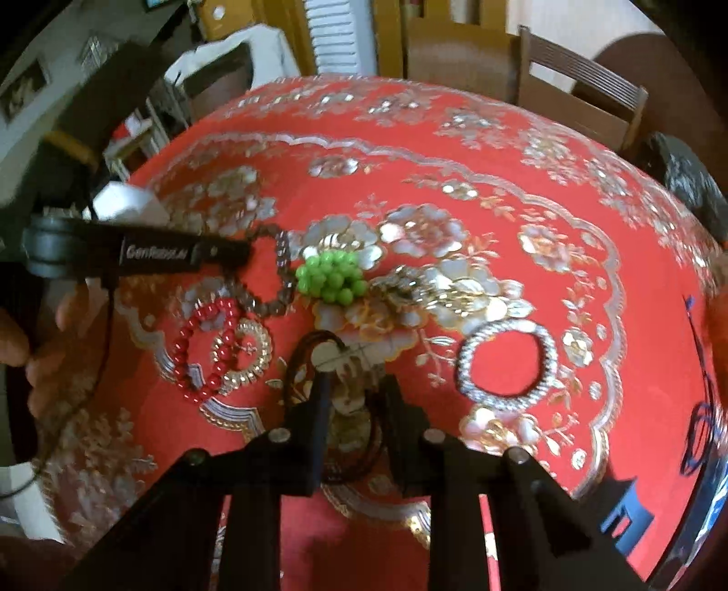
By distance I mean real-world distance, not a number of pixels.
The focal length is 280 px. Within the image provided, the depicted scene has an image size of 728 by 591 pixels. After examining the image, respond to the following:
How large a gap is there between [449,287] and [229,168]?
0.27 m

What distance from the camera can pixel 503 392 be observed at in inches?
5.20

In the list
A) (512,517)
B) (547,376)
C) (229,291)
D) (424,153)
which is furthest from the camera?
(424,153)

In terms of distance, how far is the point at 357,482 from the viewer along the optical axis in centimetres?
12.0

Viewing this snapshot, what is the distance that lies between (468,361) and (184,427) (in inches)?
6.80

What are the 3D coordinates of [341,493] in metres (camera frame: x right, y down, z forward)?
(-0.005, 0.092, 0.118)

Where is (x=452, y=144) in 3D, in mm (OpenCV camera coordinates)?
(107, -177, 244)

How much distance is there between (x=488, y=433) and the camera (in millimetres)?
123

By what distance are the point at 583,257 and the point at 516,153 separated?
0.15m

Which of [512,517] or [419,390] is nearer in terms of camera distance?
[512,517]

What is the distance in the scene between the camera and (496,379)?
5.35 inches

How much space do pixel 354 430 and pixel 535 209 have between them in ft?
0.74

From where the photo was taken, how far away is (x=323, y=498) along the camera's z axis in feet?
0.39

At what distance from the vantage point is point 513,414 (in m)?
0.12

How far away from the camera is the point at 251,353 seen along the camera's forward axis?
0.520ft

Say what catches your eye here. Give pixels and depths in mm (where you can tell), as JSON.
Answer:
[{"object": "gold ring-shaped bracelet", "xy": [247, 355]}, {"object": "silver twisted bangle", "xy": [508, 359]}, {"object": "pale round pendant", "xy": [330, 357], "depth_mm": 146}]

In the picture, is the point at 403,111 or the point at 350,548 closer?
the point at 350,548

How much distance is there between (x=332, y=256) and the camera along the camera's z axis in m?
0.17
